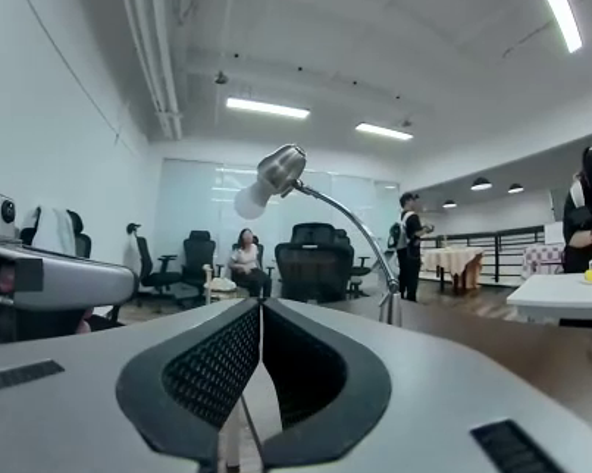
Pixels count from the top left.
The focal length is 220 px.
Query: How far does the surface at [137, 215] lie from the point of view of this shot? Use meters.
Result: Around 2.890 m.
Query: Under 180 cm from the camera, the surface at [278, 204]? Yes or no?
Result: No.
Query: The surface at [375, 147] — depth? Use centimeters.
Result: Around 453.1 cm.
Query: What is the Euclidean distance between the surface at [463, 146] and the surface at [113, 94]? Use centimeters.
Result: Around 559.6 cm.
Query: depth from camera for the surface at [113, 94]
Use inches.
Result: Around 58.6 in.
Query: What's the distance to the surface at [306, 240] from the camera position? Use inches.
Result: Around 57.5 in.
